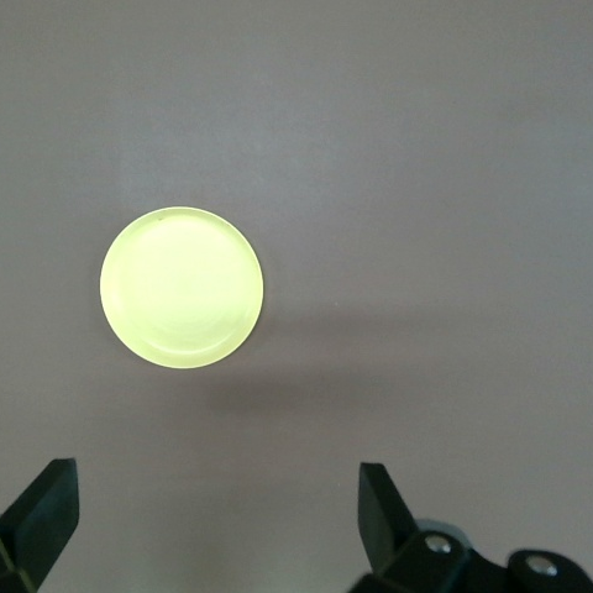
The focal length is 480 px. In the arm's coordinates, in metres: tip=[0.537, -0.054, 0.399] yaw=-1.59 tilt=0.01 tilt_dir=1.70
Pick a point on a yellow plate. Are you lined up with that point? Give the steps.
Yellow plate: at (180, 278)
Going straight down, the gripper lands at: (245, 309)
Gap right in the picture ≈ -0.075 m
Gap up in the picture ≈ 0.038 m
Picture right, in the arm's axes = (cos(yaw), sin(yaw)) = (cos(-1.59), sin(-1.59)) = (-0.019, -1.000)
Picture up, in the arm's axes = (-sin(yaw), cos(yaw)) = (1.000, -0.019)
Move = gap right · picture right + gap up · picture up = -0.075 · (-0.019, -1.000) + 0.038 · (1.000, -0.019) = (0.039, 0.074) m
Goal = tip + move = (0.537, -0.054) + (0.039, 0.074) = (0.576, 0.020) m
Length of the move = √(0.039² + 0.074²) = 0.084 m
Lined up (within 0.02 m)? 0.084 ≥ 0.02, so no
